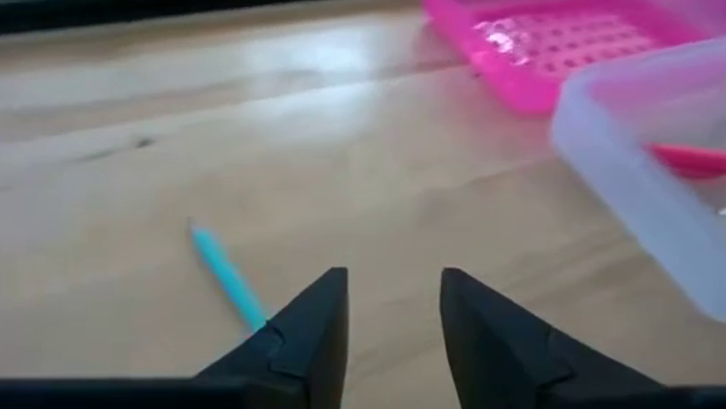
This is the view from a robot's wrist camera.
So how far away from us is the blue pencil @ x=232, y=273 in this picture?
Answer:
17.9 cm
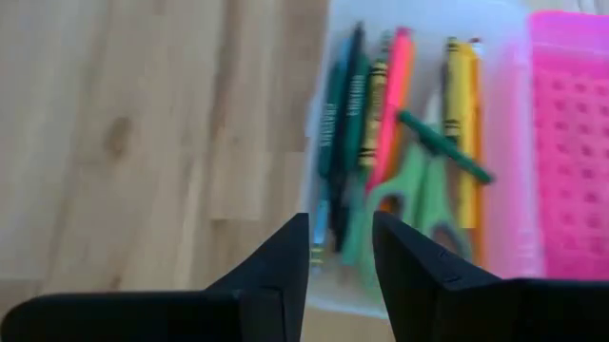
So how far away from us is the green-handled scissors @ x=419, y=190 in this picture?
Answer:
19.9 cm
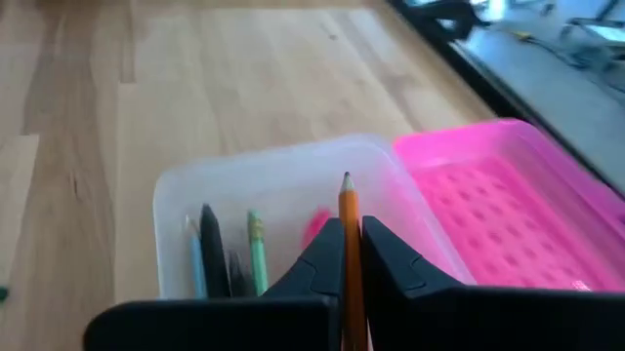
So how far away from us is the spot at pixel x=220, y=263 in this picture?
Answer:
16.4 cm
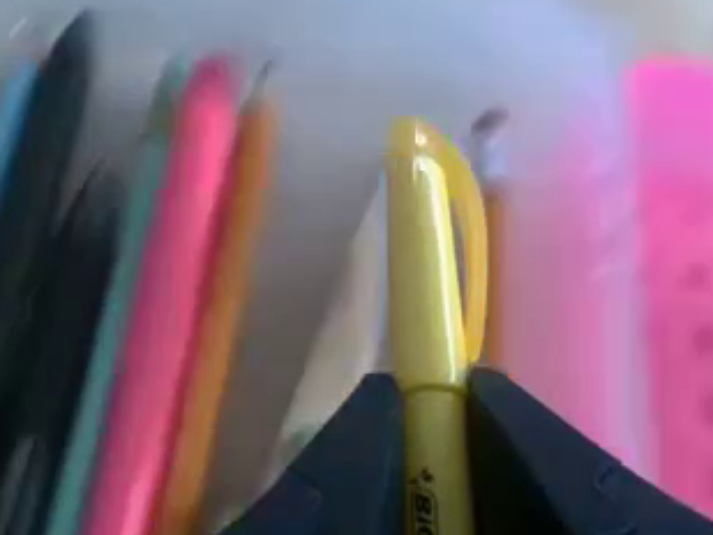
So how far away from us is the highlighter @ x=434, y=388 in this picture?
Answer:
9.8 cm
